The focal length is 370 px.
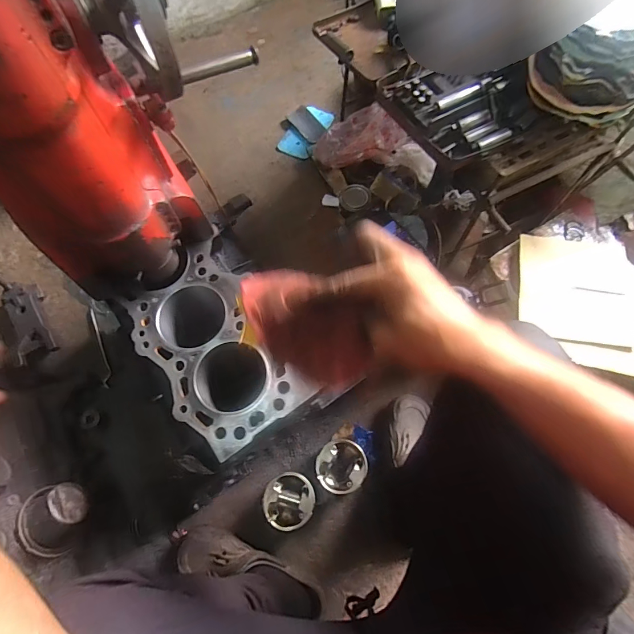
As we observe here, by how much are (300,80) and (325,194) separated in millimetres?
470

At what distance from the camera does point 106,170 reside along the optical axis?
35.1 cm

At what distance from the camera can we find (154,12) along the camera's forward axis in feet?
0.961

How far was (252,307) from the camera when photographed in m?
0.346

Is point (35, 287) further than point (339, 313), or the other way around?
point (35, 287)

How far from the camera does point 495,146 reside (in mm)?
553

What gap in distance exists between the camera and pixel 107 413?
2.486 ft

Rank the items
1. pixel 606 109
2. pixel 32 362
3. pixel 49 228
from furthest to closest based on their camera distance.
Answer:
1. pixel 32 362
2. pixel 606 109
3. pixel 49 228

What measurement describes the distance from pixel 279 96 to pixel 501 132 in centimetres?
80.6

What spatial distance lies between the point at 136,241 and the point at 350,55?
503 millimetres

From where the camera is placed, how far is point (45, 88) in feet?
0.875

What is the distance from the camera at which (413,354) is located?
28.2 centimetres

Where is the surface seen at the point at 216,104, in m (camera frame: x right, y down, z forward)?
(-0.297, -0.628, 1.104)

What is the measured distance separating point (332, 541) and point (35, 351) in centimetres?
74.7

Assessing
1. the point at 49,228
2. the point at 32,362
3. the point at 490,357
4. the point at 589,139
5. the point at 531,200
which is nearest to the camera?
the point at 490,357

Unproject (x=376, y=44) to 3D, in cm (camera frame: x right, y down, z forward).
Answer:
(10.6, -49.1, 67.2)

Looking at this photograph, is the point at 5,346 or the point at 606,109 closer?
the point at 606,109

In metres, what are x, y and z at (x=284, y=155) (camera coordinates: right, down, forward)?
(-0.089, -0.445, 1.029)

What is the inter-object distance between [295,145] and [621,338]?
87.0 centimetres

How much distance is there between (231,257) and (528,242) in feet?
1.925

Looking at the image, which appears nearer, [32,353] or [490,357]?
[490,357]

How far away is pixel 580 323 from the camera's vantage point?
667mm

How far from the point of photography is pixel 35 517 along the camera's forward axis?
1.764 feet
